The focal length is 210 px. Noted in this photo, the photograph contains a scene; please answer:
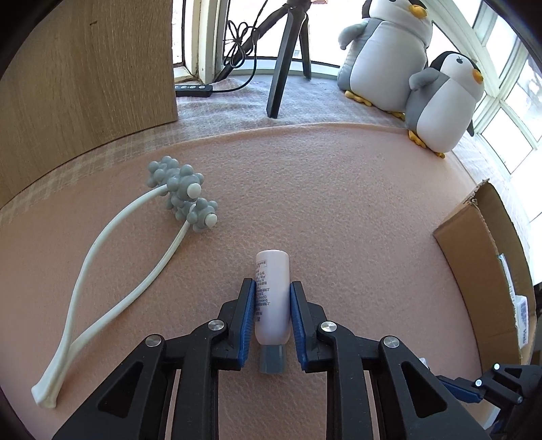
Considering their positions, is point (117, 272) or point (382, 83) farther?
point (382, 83)

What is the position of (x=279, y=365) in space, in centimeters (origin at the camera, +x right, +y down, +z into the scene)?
(0.4, 7.3, 9.6)

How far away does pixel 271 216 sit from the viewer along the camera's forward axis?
6.14 inches

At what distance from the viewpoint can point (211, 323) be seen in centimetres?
7.8

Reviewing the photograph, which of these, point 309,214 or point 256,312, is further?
point 309,214

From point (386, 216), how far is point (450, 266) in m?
0.102

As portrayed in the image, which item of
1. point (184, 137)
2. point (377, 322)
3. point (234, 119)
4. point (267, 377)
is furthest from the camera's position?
point (234, 119)

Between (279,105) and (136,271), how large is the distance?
8.98 inches

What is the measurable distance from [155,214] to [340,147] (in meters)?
0.200

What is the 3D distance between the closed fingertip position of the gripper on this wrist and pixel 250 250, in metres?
0.028

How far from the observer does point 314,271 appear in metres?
0.141

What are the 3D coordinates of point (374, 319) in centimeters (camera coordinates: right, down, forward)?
(7.4, 6.4, 12.9)

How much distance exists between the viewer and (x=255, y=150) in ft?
0.617

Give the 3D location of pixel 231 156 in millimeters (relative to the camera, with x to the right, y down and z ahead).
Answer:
(-37, -68, 180)

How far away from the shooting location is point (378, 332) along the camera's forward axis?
12.5cm

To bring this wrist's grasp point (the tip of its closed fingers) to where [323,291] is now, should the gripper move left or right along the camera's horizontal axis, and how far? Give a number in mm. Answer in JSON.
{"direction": "right", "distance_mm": 35}

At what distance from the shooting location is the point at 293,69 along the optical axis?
0.306 metres

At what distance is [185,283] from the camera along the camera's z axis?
0.122m

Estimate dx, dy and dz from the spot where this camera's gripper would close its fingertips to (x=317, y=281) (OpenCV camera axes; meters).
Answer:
(0.031, 0.000, 0.007)

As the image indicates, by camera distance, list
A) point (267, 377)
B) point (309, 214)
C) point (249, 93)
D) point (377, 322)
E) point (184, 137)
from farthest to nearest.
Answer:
1. point (249, 93)
2. point (184, 137)
3. point (309, 214)
4. point (377, 322)
5. point (267, 377)

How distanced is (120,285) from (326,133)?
0.837 feet

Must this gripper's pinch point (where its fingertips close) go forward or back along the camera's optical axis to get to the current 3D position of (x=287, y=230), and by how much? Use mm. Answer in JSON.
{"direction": "forward", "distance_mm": 22}

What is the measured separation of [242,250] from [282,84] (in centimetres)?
20.3

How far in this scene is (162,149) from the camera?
17.3 cm

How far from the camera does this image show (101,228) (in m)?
0.126

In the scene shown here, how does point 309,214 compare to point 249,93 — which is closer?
point 309,214

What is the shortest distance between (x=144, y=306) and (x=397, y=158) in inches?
12.42
